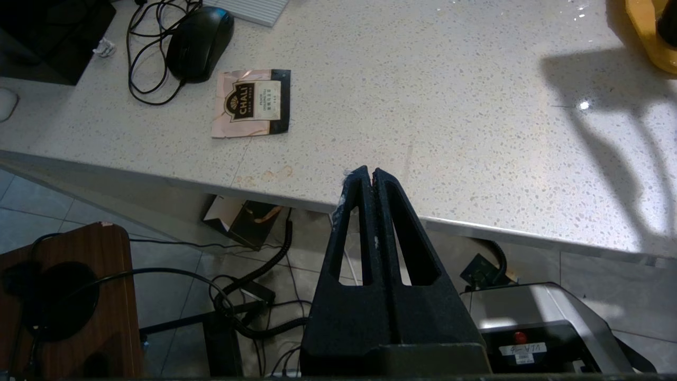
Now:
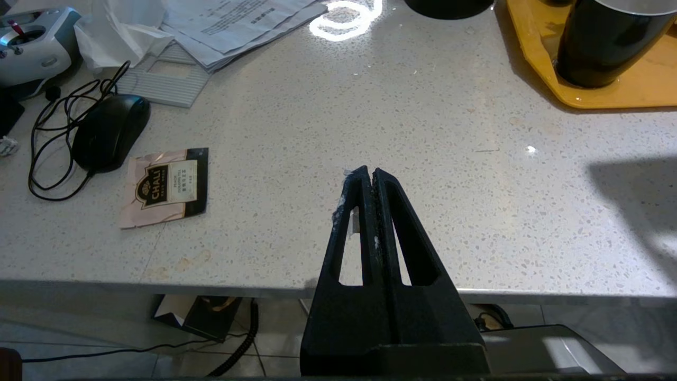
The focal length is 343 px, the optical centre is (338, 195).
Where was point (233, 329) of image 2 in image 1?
[269, 241]
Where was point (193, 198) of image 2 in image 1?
[277, 117]
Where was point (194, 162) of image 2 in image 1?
[278, 83]
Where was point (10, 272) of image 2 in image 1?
[121, 163]
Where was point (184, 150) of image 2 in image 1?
[269, 70]
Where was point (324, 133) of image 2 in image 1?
[403, 69]
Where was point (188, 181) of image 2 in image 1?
[272, 100]
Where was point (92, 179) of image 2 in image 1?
[184, 88]
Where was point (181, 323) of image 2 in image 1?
[226, 228]
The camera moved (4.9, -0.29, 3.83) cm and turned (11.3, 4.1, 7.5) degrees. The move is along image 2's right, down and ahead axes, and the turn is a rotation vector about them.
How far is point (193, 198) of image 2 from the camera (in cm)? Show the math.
Match in image 1: (277, 117)
Lens distortion: small
Without the rotation = (277, 117) rotated by (-11.3, -4.1, -7.5) degrees = (248, 195)
Shift in x = 248 − 193 = 55 px
Pixels from centre = 248 − 338 = -90 px
Depth = (focal length × move right − pixels from centre × move ahead) ÷ shift = (343 × 4.9 − (-90) × 3.83) ÷ 55 = (1680.7 − (-344.7)) ÷ 55 = 2025.4 ÷ 55 = 36.8 cm
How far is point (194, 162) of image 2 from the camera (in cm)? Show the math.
Match in image 1: (278, 83)
Lens distortion: small
Without the rotation = (278, 83) rotated by (-11.3, -4.1, -7.5) degrees = (246, 163)
Shift in x = 246 − 194 = 52 px
Pixels from centre = 246 − 338 = -92 px
Depth = (focal length × move right − pixels from centre × move ahead) ÷ shift = (343 × 4.9 − (-92) × 3.83) ÷ 52 = (1680.7 − (-352.36)) ÷ 52 = 2033.06 ÷ 52 = 39.1 cm
